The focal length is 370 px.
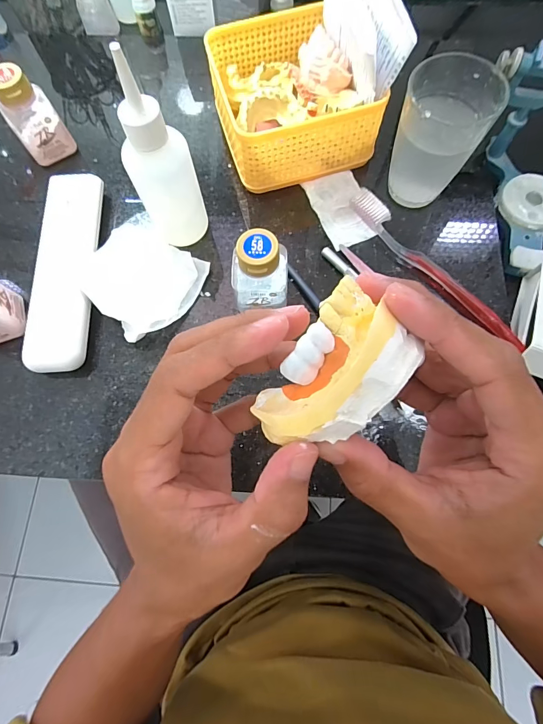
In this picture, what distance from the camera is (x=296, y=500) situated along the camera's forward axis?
0.130 m

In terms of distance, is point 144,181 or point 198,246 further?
point 198,246

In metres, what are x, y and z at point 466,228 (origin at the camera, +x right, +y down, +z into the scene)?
(0.174, -0.119, 0.326)

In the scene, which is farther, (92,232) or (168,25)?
(168,25)

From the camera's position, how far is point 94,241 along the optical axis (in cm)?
31.8

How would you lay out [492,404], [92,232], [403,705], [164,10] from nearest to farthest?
[492,404], [403,705], [92,232], [164,10]

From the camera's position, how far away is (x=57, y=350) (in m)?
0.287

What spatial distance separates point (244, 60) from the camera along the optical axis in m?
0.345

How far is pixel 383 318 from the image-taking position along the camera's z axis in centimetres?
12.3

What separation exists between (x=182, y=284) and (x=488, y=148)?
329mm

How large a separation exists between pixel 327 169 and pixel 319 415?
0.290 metres

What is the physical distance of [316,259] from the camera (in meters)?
0.323

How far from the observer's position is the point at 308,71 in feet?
1.088

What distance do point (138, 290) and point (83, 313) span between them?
4.7 cm

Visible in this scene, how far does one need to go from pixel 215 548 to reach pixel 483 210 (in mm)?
355

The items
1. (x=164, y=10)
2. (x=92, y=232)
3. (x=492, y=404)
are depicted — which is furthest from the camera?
(x=164, y=10)

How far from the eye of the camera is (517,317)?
32.0cm

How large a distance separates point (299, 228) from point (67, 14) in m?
0.390

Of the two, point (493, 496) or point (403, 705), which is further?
point (403, 705)

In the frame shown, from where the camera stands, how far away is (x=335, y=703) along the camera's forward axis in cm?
26.3

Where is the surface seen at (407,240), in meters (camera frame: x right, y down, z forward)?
(0.122, -0.109, 0.326)

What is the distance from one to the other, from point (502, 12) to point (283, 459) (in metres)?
0.627

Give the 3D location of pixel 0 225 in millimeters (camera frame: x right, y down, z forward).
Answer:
(-255, -129, 342)
